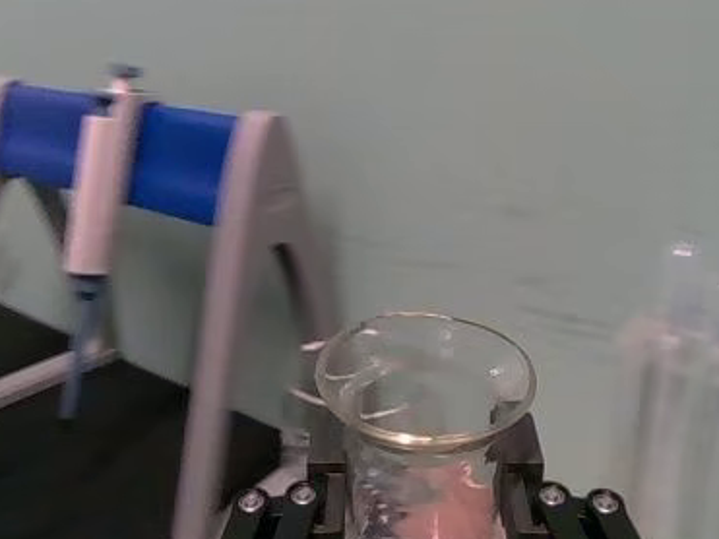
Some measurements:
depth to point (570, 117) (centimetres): 41.9
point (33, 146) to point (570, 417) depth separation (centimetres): 9.1
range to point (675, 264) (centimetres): 40.1
